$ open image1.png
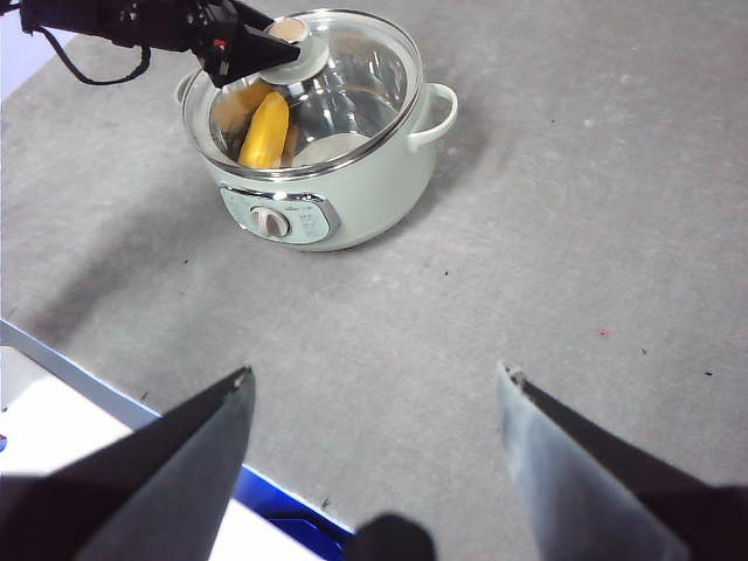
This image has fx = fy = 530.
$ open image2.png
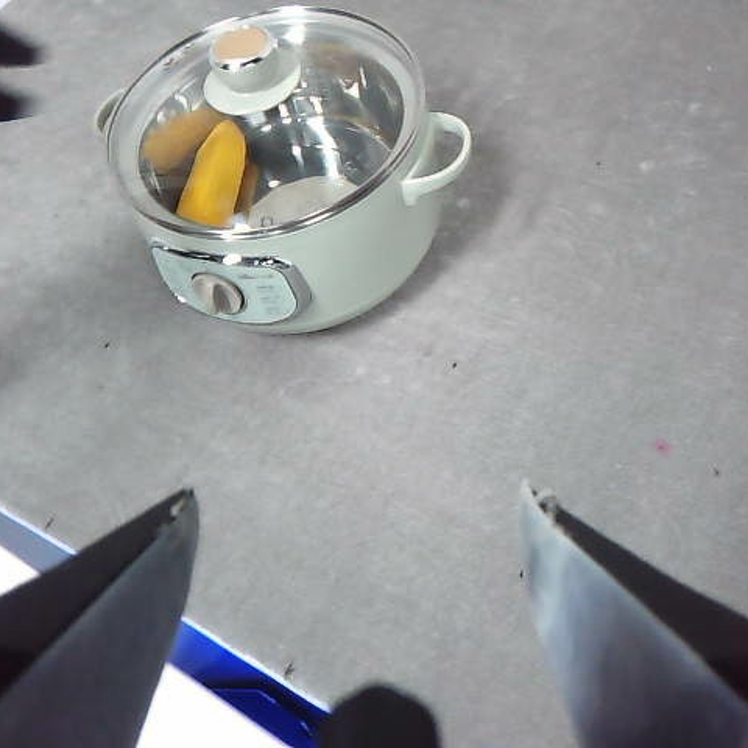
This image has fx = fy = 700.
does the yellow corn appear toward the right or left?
left
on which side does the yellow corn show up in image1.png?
left
